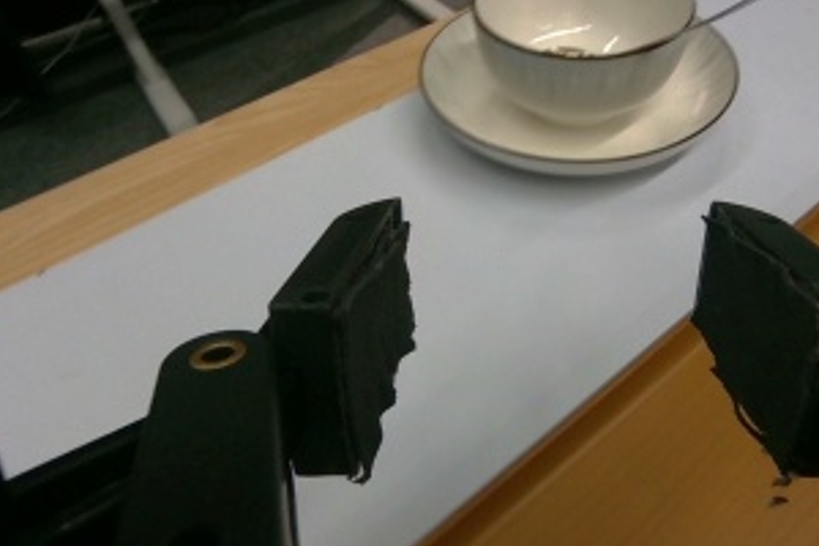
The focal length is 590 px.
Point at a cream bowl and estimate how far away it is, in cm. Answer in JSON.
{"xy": [582, 15], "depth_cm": 35.2}
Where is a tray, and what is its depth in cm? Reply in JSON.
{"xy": [645, 479], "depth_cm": 20.8}
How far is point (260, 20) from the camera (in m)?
1.709
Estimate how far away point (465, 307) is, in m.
0.266
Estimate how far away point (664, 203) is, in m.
0.303
